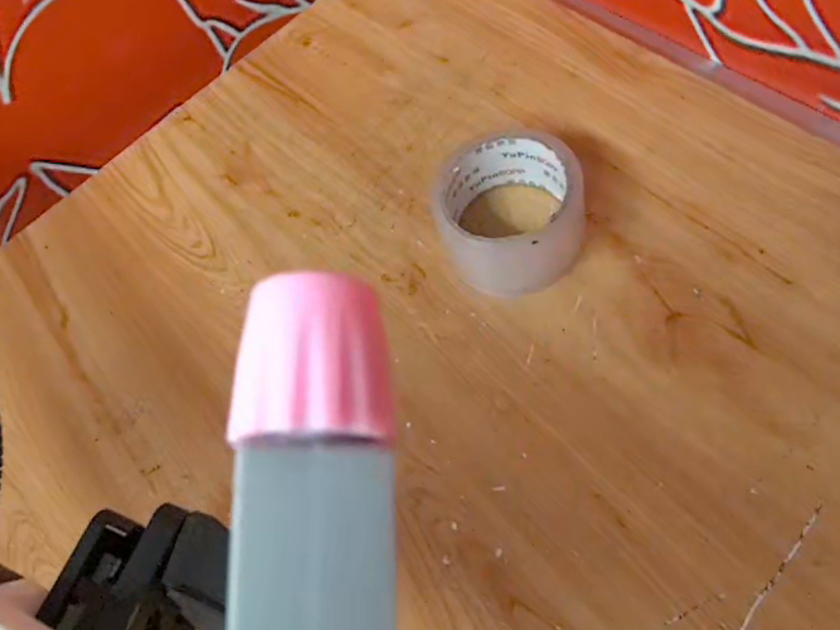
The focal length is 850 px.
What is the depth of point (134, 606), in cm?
22.3
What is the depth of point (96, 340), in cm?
62.4
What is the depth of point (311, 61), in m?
0.732
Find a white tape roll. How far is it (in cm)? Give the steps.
Pixel: (508, 263)
Edges: (489, 137), (539, 289)
Span in pixels = √((539 - 489)² + (289 - 137)²) = 160 px
Real span ≈ 10.2 cm
Depth = focal length × real span / span in pixels = 850 × 10.2 / 160 = 54.2 cm
